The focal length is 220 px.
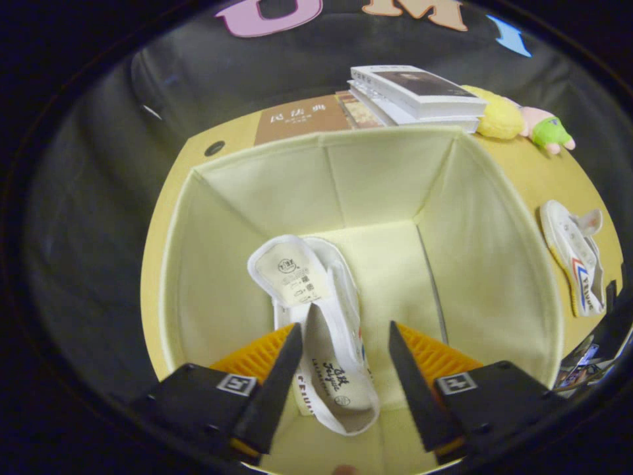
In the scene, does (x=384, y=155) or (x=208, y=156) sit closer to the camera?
(x=384, y=155)

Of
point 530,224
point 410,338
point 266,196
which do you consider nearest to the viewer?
point 530,224

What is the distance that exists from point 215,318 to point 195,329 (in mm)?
26

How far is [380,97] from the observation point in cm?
29.6

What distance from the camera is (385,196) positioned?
0.644 ft

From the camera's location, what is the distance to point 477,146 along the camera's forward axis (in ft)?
0.322

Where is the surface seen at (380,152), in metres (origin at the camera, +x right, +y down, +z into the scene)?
(0.044, -0.071, 0.140)

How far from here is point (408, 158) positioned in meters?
0.144

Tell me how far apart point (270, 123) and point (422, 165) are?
0.353 metres

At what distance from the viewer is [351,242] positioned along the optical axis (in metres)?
0.255

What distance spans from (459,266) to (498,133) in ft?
1.254

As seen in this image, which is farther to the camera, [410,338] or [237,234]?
[237,234]

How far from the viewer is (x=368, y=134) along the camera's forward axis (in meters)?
0.124

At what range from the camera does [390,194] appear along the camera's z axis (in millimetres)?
194

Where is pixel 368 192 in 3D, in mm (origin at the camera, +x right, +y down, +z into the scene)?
(47, -48, 189)

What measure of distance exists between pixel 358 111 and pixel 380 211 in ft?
0.863

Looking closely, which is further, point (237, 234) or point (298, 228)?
point (298, 228)

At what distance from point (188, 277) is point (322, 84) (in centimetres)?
73.5

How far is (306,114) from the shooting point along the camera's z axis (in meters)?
0.363

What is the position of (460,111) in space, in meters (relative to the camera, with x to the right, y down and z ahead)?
(0.218, -0.241, 0.232)

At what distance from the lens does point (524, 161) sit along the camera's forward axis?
268 mm

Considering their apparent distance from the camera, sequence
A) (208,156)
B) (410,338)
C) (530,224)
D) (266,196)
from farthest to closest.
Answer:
(208,156) → (266,196) → (410,338) → (530,224)

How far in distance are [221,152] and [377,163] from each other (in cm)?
42.3
